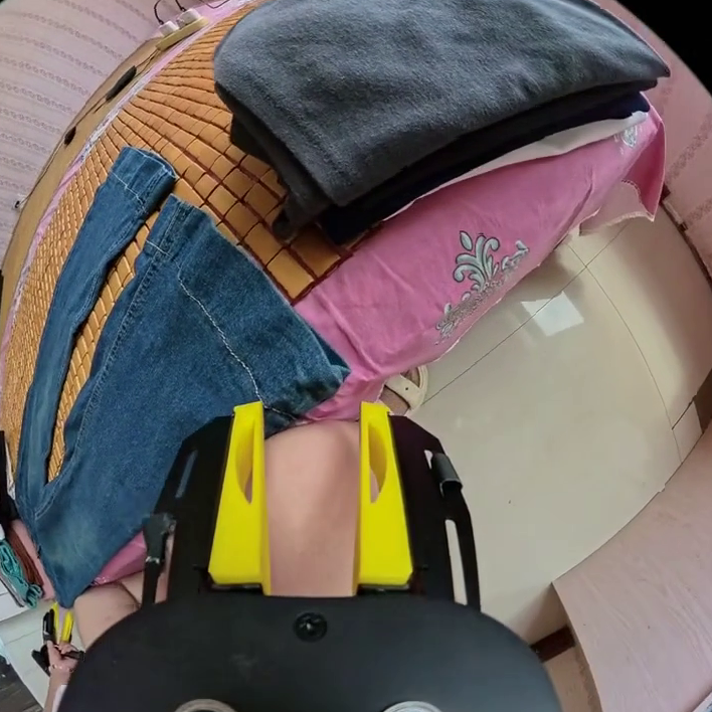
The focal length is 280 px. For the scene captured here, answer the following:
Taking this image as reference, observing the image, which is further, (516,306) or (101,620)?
(516,306)

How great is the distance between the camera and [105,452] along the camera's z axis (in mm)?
274

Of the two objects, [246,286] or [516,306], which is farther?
[516,306]

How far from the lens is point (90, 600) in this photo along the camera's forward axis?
30.9 centimetres

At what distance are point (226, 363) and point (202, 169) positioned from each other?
248 millimetres

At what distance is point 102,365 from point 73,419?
0.456ft

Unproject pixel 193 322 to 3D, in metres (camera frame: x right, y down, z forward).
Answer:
(-0.147, -0.036, 0.235)

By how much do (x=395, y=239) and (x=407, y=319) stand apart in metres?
0.06

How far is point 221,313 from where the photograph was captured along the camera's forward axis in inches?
8.88

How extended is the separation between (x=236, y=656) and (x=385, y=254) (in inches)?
9.06

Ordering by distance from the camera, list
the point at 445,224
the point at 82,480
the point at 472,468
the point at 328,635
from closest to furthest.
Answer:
1. the point at 328,635
2. the point at 445,224
3. the point at 82,480
4. the point at 472,468

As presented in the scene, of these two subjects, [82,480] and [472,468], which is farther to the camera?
[472,468]

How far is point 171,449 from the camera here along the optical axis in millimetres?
242

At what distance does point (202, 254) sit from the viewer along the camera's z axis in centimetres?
23.0

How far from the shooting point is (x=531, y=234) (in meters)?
0.22

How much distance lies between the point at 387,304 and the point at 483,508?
0.78m

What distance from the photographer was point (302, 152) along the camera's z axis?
155 mm

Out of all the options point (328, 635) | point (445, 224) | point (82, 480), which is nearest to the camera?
point (328, 635)

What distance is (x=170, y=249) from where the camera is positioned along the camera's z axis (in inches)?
9.88

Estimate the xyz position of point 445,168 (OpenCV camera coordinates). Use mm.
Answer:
(60, -121, 162)

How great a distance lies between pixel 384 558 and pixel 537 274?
36.11 inches

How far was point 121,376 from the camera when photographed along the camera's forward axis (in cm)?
26.6

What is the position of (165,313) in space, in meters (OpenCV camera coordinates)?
(-0.189, -0.050, 0.246)
